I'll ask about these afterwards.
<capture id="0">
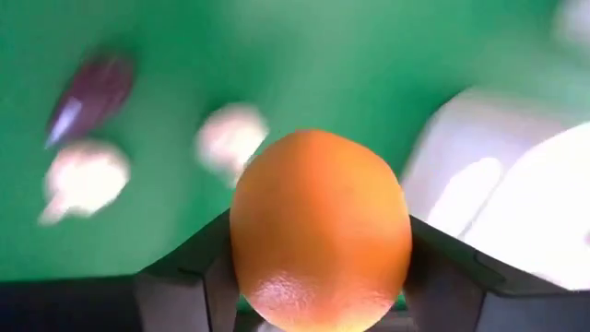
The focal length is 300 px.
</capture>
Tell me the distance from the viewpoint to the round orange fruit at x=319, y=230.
0.070 meters

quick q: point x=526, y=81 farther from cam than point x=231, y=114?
yep

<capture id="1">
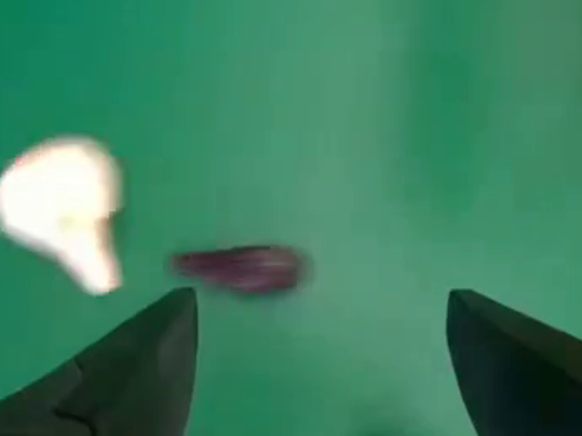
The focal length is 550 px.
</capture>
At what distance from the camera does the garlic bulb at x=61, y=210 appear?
0.211 meters

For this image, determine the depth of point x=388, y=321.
0.242 meters

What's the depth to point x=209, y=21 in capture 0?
0.153 meters

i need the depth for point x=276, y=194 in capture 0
0.074 meters

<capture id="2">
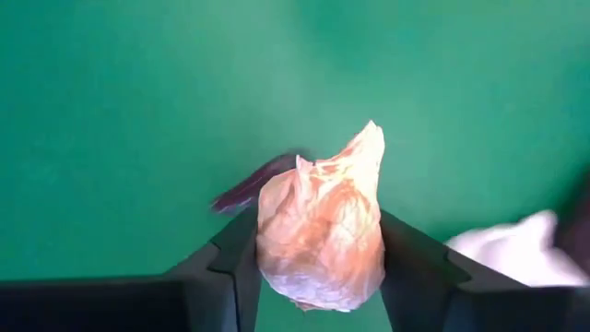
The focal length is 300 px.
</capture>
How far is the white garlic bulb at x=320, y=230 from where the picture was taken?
0.078 meters

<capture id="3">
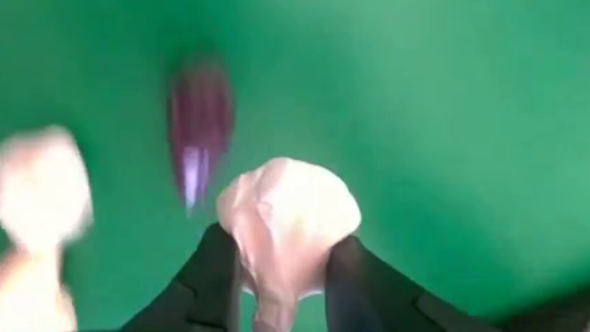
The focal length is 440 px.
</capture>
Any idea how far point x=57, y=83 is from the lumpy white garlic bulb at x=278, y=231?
0.106 meters

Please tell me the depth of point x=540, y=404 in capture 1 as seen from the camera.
0.075 meters

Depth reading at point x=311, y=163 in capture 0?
0.075 meters

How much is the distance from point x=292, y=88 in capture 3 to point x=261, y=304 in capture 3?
0.094 meters

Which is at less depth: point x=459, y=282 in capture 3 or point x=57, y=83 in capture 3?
point x=57, y=83 in capture 3

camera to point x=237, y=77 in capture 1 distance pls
0.270 meters

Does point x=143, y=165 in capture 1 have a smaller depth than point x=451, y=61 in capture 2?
nope

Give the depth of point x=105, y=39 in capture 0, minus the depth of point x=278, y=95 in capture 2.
-0.034 meters

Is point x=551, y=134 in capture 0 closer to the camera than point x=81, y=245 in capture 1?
yep

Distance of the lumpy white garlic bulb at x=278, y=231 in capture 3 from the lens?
0.094 meters

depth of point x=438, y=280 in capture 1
0.248 meters

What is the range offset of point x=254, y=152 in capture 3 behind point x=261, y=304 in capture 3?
0.083 meters

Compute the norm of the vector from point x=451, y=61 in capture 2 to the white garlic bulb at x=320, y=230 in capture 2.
0.154 meters

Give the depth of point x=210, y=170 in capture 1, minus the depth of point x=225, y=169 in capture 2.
0.080 meters

